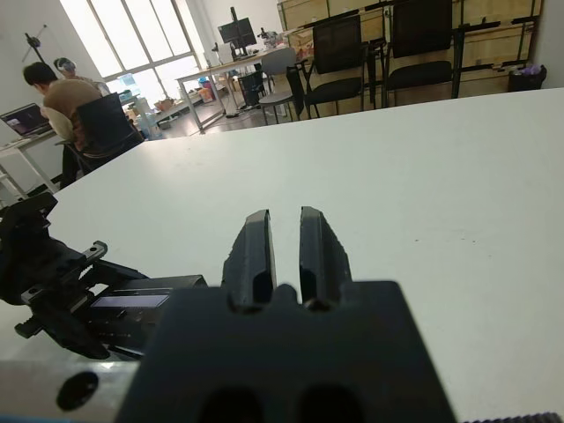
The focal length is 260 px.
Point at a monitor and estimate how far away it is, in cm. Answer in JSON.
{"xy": [26, 121], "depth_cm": 237.9}
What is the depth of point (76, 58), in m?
3.23
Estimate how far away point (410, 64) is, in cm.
230.4
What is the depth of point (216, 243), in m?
0.34
